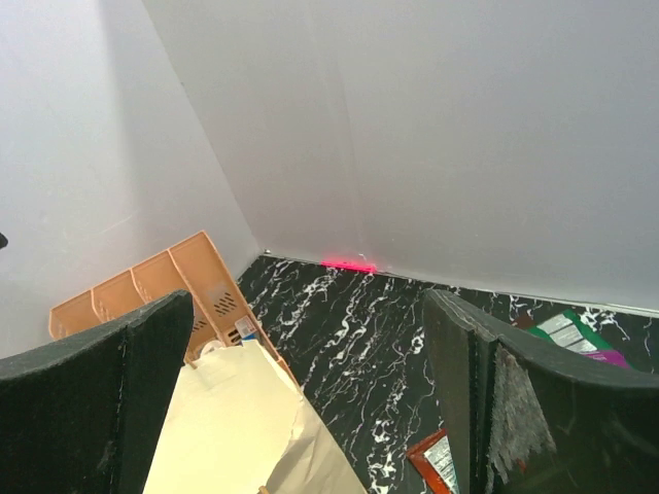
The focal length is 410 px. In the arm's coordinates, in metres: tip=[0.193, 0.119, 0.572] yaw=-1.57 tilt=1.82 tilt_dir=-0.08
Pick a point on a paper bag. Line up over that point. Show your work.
Paper bag: pixel (237, 431)
Spot straight below the gripper: below the image
Offset right in the image ≈ -0.169 m
Offset up in the image ≈ 0.129 m
Image right, in the arm's axes = (cos(yaw), sin(yaw)) = (cos(-1.57), sin(-1.57)) = (0.001, -1.000)
Image up, in the arm's axes = (-sin(yaw), cos(yaw)) = (1.000, 0.001)
Move = offset right × image right + offset up × image up = -0.169 × (0.001, -1.000) + 0.129 × (1.000, 0.001) = (0.129, 0.169) m
Target = tip + move = (0.193, 0.119) + (0.129, 0.169) = (0.322, 0.288) m
Distance to move = √(0.129² + 0.169²) = 0.213 m
Lined up before moving (within 0.02 m)? 0.213 ≥ 0.02, so no
